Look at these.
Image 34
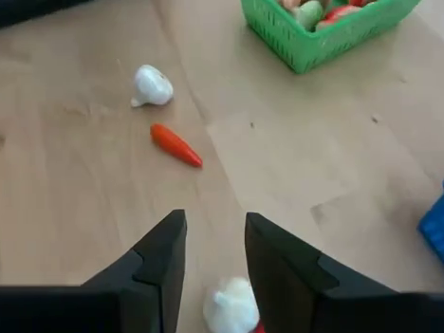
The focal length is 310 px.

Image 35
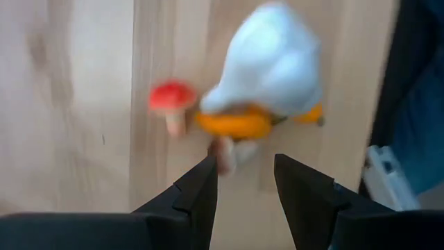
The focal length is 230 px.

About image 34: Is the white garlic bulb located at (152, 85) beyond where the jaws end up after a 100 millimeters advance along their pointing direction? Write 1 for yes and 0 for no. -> 1
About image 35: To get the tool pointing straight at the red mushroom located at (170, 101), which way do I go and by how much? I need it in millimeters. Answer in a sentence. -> I'd say 41 millimeters to the left and 25 millimeters up.
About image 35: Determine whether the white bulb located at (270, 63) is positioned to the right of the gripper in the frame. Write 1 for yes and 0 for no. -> 1
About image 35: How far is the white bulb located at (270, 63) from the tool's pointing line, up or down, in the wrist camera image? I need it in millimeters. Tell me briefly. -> Approximately 47 millimeters up.
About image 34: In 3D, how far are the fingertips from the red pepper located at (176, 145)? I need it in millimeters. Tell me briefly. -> Approximately 149 millimeters.
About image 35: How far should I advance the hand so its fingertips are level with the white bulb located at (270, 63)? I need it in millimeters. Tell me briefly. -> The white bulb located at (270, 63): 14 millimeters.
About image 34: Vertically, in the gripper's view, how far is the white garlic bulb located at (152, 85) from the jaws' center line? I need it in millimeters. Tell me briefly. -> Should be 31 millimeters up.
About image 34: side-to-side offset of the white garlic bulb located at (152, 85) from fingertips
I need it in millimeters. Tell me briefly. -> 42 millimeters to the left or so.
